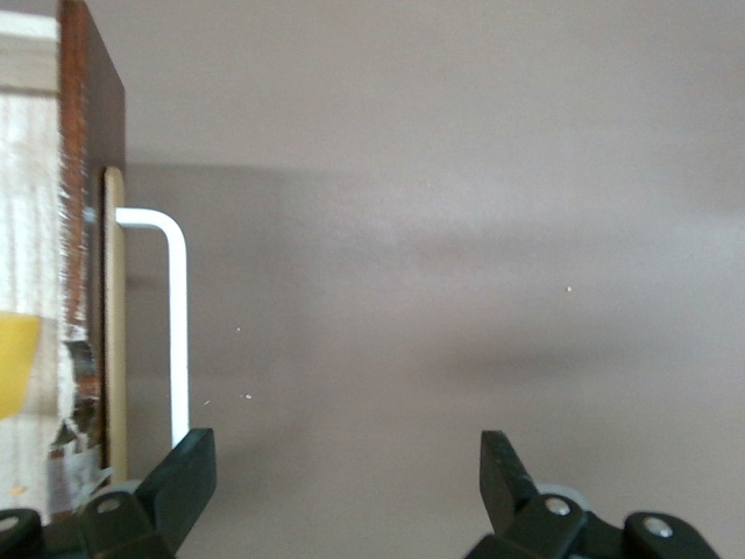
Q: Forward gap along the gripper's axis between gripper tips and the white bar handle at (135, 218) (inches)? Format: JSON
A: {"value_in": 2.2}
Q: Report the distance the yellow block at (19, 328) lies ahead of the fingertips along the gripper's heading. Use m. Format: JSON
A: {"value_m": 0.077}
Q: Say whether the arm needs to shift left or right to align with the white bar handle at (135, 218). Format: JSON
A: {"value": "left"}
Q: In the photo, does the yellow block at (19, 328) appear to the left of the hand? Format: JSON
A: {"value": true}
